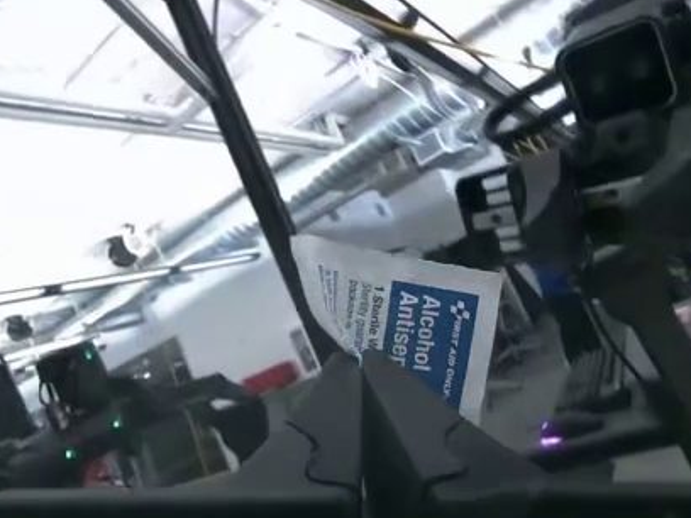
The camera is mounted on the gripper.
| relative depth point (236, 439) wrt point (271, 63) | -2.729 m. |
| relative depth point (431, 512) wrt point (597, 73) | -0.220 m. |
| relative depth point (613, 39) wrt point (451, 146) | -5.045 m. |
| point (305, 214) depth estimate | 5.532 m. |
